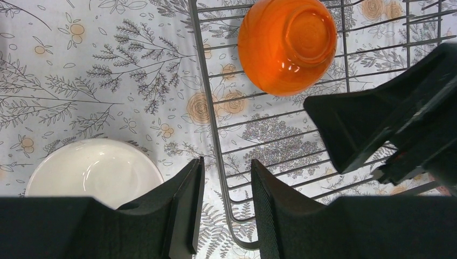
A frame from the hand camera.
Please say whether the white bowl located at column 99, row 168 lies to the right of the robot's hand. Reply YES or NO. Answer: NO
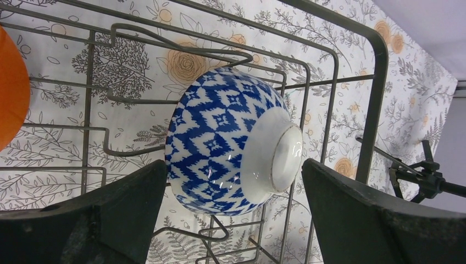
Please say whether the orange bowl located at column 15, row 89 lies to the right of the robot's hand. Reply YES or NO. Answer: NO
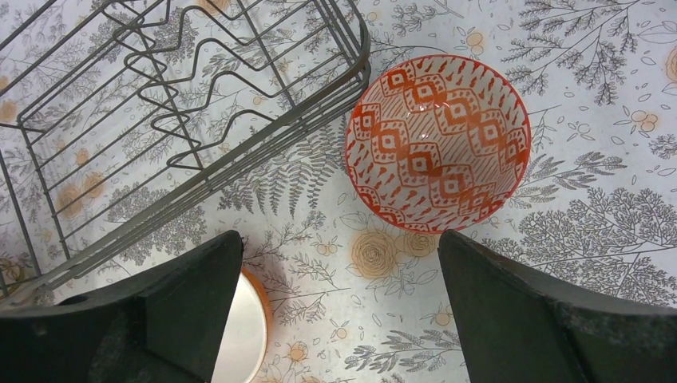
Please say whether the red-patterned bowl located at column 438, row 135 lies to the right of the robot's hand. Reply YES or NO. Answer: YES
